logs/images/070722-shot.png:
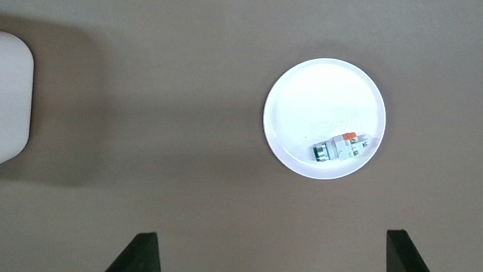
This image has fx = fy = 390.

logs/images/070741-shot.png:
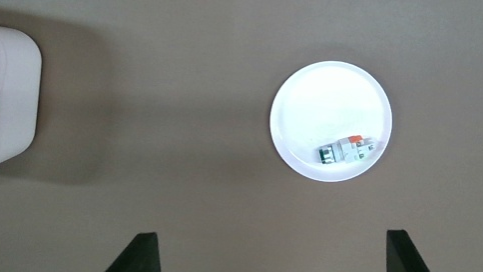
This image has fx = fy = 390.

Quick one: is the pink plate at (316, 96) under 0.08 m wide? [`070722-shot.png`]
nope
